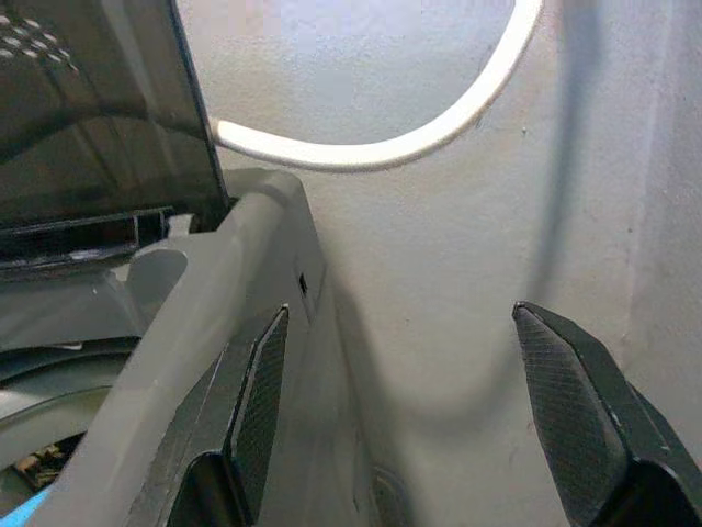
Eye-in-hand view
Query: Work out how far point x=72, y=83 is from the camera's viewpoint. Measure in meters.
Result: 0.281 m
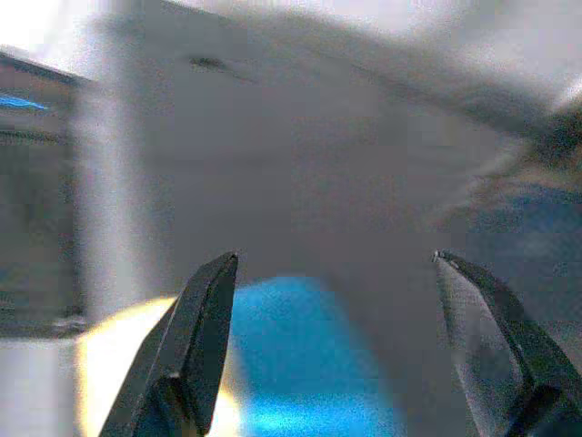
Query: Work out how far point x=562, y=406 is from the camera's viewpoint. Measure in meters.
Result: 0.065 m
